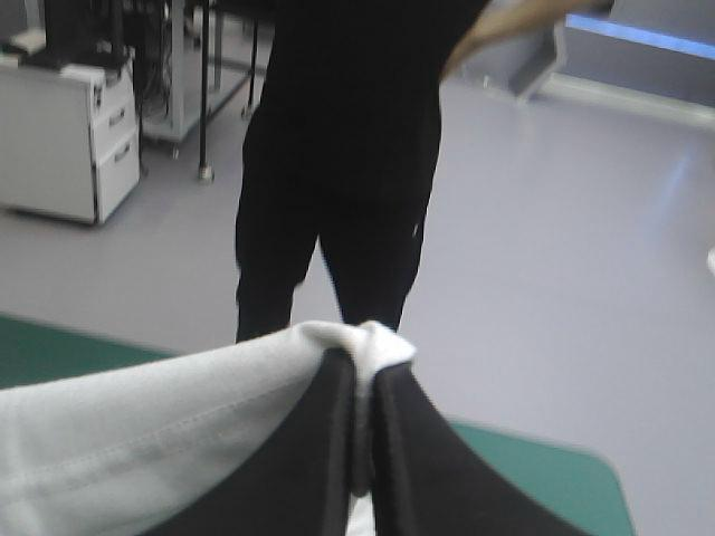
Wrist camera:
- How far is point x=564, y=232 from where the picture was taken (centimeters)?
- It's about 278.1 cm away.
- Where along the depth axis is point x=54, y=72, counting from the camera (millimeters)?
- Approximately 1950 mm.
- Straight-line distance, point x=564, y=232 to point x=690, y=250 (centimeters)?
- 70.7 cm
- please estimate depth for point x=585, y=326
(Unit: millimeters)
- Its depth is about 2178 mm.
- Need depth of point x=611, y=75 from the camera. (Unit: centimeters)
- 451.0 cm from the camera.
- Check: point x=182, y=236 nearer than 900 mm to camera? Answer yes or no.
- No
